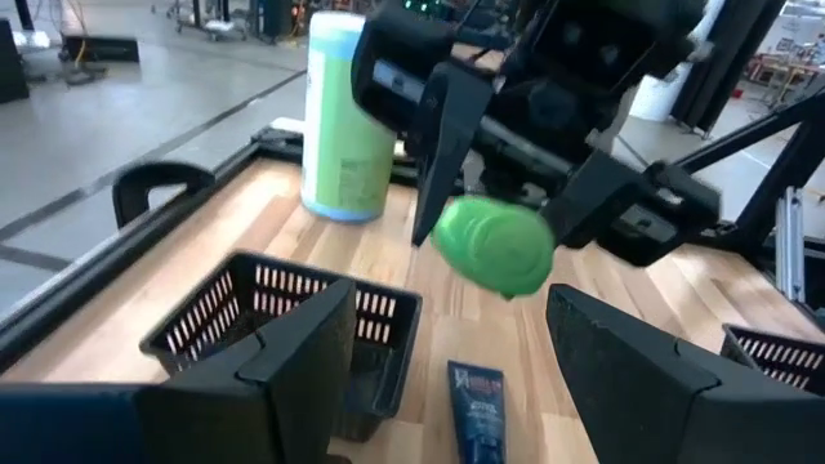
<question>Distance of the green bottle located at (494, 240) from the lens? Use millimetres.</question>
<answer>Depth: 112 millimetres.</answer>
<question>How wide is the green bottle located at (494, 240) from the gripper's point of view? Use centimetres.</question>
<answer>Something like 2.3 centimetres.</answer>
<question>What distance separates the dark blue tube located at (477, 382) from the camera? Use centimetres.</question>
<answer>Its depth is about 31.8 centimetres.</answer>
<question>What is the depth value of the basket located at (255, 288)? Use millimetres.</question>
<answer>338 millimetres, roughly.</answer>
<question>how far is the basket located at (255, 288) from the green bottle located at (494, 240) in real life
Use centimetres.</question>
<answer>Around 27.5 centimetres.</answer>
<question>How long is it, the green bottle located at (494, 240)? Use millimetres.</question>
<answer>35 millimetres, roughly.</answer>
